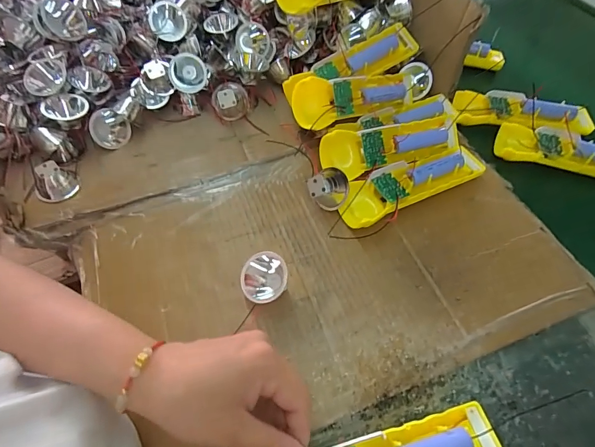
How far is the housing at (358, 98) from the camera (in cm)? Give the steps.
Endpoints: (291, 111), (409, 75)
Physical span ≈ 13.8 cm
Apparent span = √((409 − 291)² + (111 − 75)²) = 123 px
Focal length ≈ 380 px
Depth = focal length × physical span / apparent span = 380 × 13.8 / 123 = 42.6 cm
